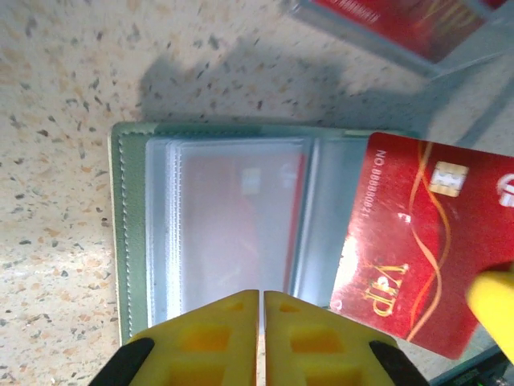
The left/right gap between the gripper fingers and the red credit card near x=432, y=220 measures 6.0 centimeters to the right.
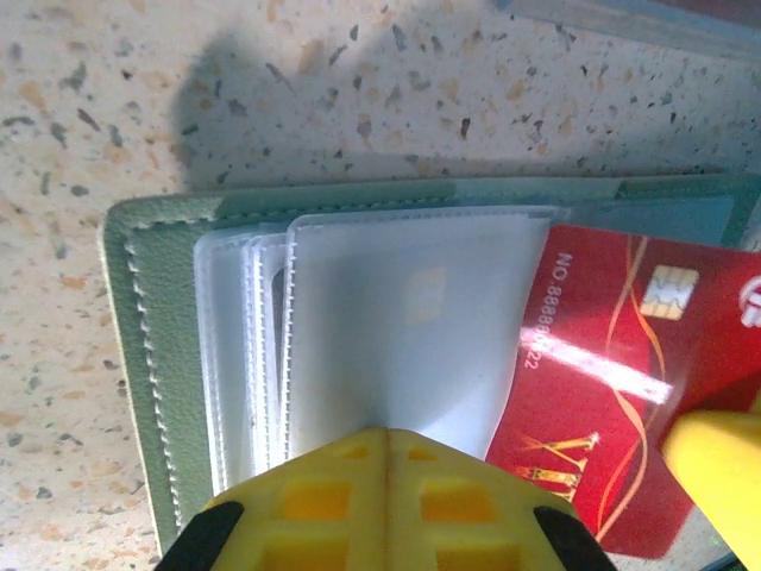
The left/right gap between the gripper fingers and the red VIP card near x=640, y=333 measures 5.3 centimeters to the right.
